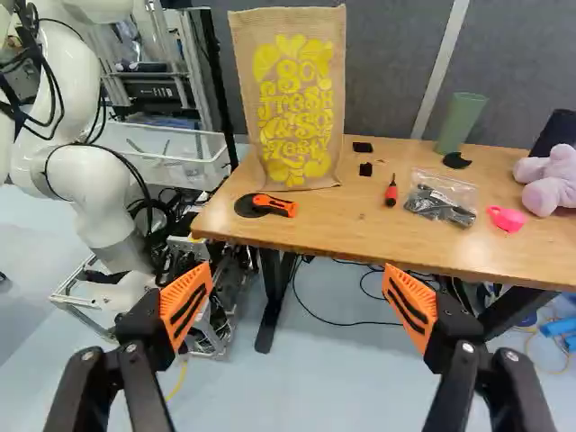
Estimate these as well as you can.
How far away does pixel (328, 303) sit from the point where this was shot? Answer: 1062 millimetres
What's the z-distance of pixel (204, 155) from the camera? Answer: 814 millimetres
Is the separation between pixel (319, 381) and the camera under 600 millimetres? Yes or no? Answer: no
In this image, which is closer: pixel (472, 254) or pixel (115, 67)? Answer: pixel (472, 254)
